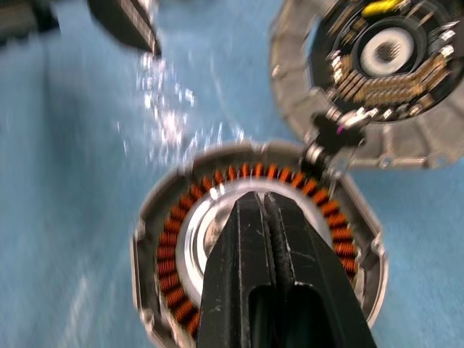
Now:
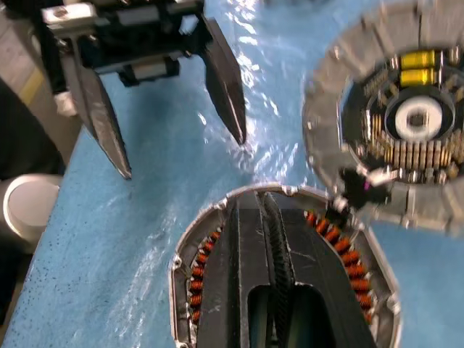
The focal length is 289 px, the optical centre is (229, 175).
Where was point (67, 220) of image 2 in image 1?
out of view
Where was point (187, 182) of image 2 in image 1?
[112, 190]
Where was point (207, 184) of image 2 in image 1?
[136, 186]
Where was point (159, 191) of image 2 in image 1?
[82, 209]
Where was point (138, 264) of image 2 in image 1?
[72, 297]
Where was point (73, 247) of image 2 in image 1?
out of view
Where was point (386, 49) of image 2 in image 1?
out of view
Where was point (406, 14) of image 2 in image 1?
out of view
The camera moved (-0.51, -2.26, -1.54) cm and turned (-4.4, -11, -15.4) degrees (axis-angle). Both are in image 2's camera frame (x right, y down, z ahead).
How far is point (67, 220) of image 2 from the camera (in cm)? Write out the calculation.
Same point in image 1: out of view, so can't triangulate
Depth ≈ 18.1 cm
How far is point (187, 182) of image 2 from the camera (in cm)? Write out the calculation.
Same point in image 1: (112, 190)
Lens distortion: small
Without the rotation = (112, 190) rotated by (4.4, 11, 15.4) degrees = (175, 145)
Shift in y = 145 - 182 = -37 px
Pixels from centre = 145 - 175 = -30 px
Depth = (focal length × move down - pixels from centre × move ahead) / shift = (289 × (-2.26) - (-30) × (-1.54)) / (-37) = (-653.14 - 46.2) / (-37) = -699.34 / (-37) = 18.9 cm
